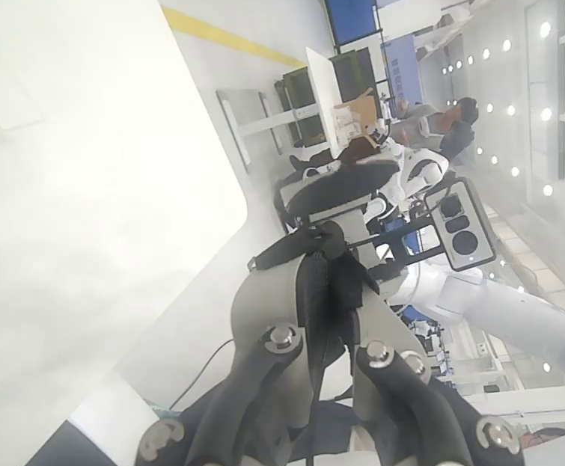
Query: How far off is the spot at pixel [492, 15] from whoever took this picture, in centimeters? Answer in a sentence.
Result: Along the camera's viewing axis, the spot at pixel [492, 15] is 568.6 centimeters out.
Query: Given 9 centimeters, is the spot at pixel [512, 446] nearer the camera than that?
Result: yes
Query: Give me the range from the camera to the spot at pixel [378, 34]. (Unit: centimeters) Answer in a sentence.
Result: From the viewpoint of this photo, the spot at pixel [378, 34] is 534.7 centimeters away.
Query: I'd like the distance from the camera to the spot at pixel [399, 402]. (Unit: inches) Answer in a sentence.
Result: The spot at pixel [399, 402] sits 2.8 inches from the camera.
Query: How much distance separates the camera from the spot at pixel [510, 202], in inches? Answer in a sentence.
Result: Seen from the camera, the spot at pixel [510, 202] lies at a depth of 228.3 inches.
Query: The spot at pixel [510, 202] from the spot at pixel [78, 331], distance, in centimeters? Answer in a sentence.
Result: The distance of the spot at pixel [510, 202] from the spot at pixel [78, 331] is about 715.3 centimeters.
